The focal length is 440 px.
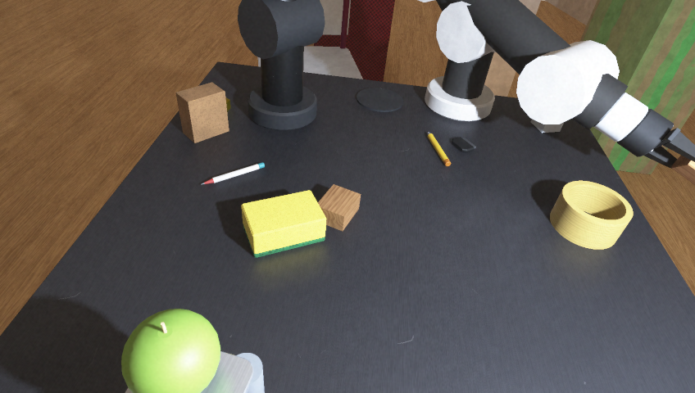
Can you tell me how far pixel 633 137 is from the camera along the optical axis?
2.071 feet

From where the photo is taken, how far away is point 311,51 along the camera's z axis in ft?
6.830

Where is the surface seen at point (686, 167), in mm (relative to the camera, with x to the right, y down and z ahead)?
(477, -41, 623)

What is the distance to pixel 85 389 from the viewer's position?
0.412m

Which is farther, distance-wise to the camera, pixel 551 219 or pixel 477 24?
pixel 477 24

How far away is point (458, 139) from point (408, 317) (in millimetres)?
395

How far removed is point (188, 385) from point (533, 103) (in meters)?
0.602

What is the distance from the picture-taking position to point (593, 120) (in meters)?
0.647

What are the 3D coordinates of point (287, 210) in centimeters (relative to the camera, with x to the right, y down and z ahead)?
(-7.7, 1.7, 56.3)

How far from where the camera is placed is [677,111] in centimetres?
212.2

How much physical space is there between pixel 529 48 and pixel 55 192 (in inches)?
76.26

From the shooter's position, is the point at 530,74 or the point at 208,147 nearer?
the point at 530,74

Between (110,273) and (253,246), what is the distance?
0.543 ft

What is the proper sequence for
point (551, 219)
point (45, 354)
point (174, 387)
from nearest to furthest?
point (174, 387) < point (45, 354) < point (551, 219)

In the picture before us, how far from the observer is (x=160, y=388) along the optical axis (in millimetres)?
300

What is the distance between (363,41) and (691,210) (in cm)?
184.9

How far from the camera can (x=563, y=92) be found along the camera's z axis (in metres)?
0.633

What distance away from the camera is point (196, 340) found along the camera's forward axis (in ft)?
1.036

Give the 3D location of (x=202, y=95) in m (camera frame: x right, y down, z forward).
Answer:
(-0.228, -0.159, 0.697)

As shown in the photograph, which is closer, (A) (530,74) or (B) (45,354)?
(B) (45,354)

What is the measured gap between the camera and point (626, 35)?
6.956 feet

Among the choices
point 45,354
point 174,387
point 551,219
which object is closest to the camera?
point 174,387

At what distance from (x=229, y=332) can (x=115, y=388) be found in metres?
0.114
